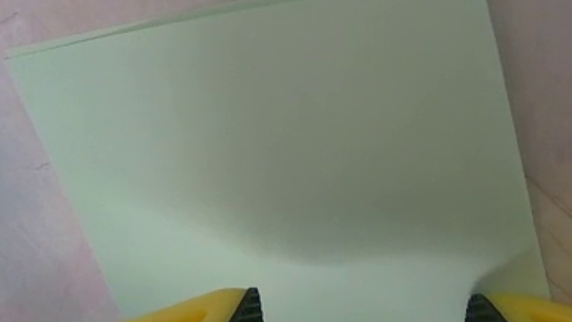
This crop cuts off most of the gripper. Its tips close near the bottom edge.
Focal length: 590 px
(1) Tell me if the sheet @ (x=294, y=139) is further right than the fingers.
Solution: Nope.
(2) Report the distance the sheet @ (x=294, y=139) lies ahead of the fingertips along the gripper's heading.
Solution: ~0.5 in.
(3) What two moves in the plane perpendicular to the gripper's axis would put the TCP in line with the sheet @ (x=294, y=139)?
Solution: 0.5 in to the left, 1.0 in up.
